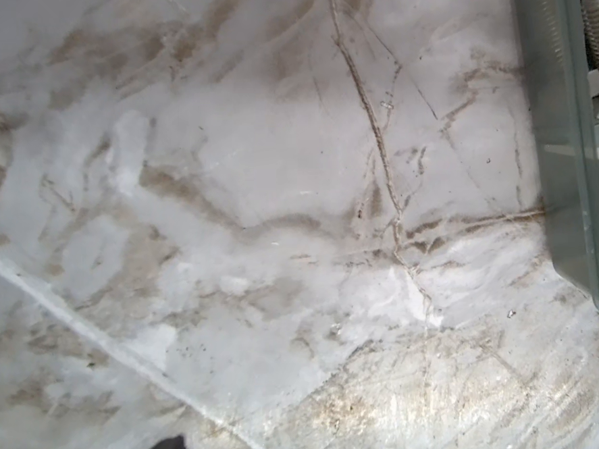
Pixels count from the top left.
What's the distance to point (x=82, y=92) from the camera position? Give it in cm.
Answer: Maybe 19.4 cm.
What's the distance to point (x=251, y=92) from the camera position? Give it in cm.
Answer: Maybe 19.0 cm.
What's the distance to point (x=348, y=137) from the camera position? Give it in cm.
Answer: Maybe 19.1 cm.
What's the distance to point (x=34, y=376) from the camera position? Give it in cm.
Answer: Maybe 21.3 cm.
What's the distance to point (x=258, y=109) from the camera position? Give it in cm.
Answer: Maybe 19.1 cm.
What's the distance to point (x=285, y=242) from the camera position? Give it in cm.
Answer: Maybe 19.9 cm.
